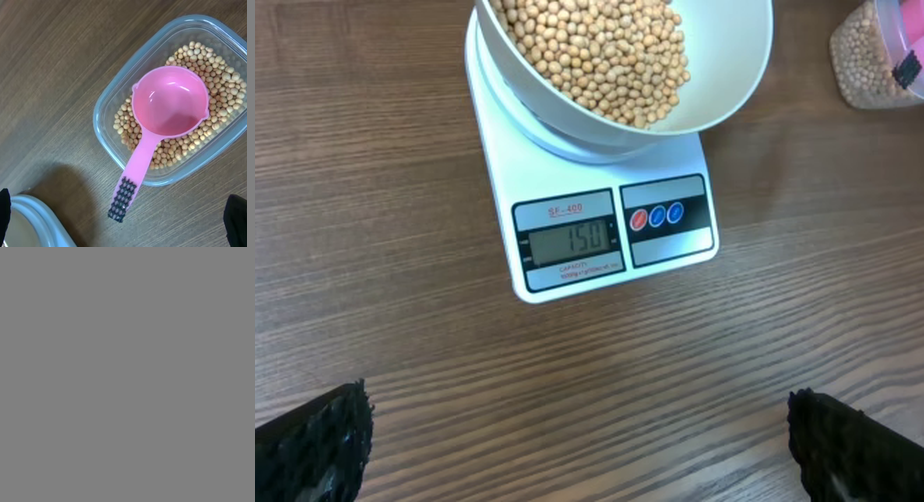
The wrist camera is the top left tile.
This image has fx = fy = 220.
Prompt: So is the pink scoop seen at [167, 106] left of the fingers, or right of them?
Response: Right, as far as I can tell.

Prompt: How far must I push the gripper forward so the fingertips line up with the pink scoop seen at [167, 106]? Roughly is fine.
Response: Roughly 6 inches ahead of the tips.

